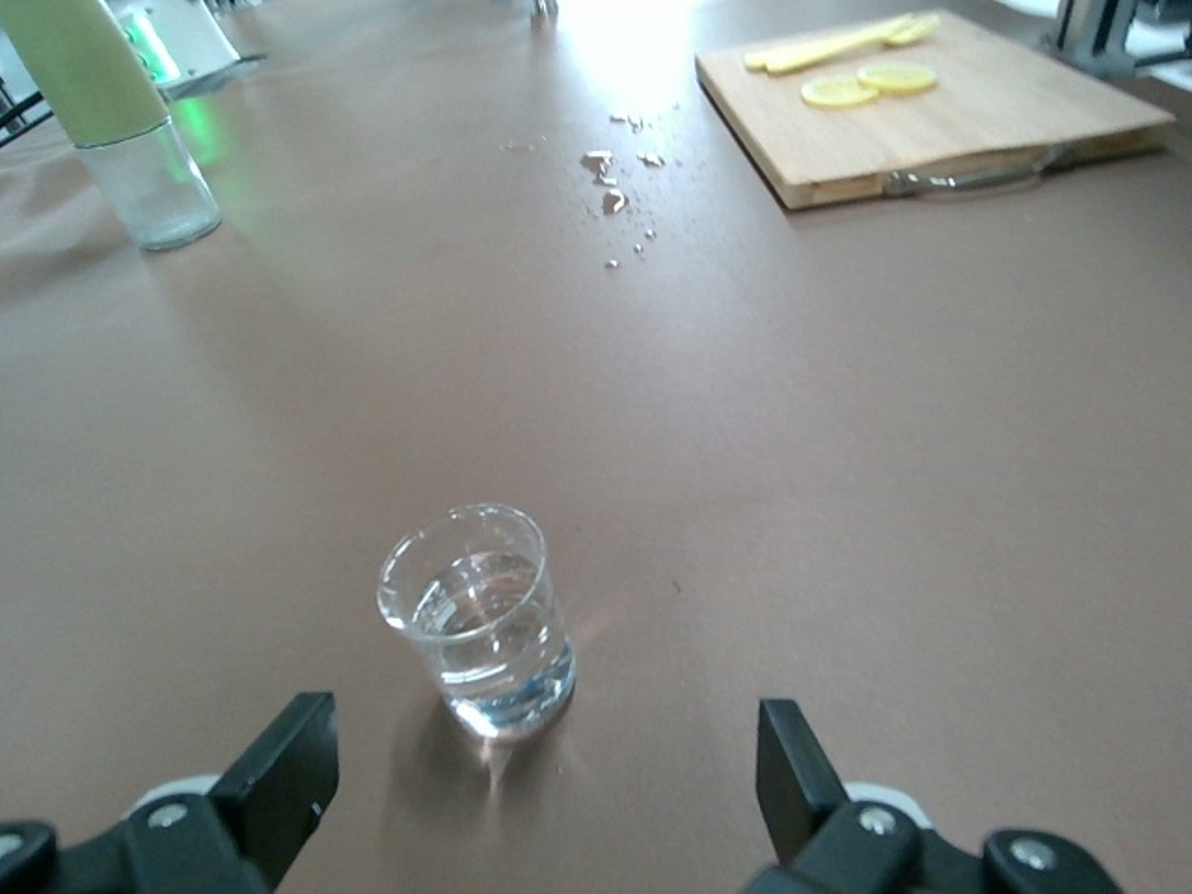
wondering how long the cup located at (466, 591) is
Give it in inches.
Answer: About 2.8 in
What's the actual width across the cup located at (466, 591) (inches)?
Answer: About 1.7 in
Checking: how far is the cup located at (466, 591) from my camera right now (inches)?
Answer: About 8.9 in
